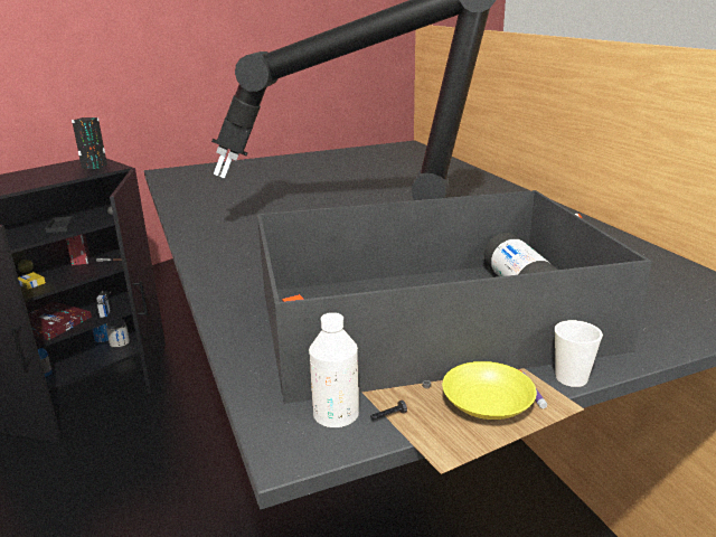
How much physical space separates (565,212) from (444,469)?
2.062 feet

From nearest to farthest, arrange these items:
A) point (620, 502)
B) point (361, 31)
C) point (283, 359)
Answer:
point (283, 359)
point (361, 31)
point (620, 502)

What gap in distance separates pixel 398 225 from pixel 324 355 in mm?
514

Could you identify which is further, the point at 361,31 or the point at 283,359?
the point at 361,31

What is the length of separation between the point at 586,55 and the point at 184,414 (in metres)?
1.853

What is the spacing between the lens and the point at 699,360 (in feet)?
3.380

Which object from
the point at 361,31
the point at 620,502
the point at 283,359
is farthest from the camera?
the point at 620,502

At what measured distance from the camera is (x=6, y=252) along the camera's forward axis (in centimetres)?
193.7

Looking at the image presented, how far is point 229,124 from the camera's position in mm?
1409

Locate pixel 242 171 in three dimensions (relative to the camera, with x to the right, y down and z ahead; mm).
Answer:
(-404, -338, 2169)

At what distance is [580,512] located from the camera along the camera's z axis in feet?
6.185

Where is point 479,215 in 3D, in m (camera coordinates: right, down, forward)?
(0.261, -0.115, 1.327)

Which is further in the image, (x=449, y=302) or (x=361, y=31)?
(x=361, y=31)

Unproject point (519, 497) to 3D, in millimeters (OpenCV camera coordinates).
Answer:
(512, 724, 1950)

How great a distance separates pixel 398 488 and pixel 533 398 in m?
1.234

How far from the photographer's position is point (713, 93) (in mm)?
1275

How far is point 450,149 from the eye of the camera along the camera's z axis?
132.9cm

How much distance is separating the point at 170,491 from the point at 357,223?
4.115 feet

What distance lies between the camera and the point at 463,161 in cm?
223.8

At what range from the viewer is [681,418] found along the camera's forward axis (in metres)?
1.502

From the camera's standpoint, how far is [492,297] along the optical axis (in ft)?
3.099

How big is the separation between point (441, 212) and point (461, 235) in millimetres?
75

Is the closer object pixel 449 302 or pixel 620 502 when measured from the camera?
pixel 449 302
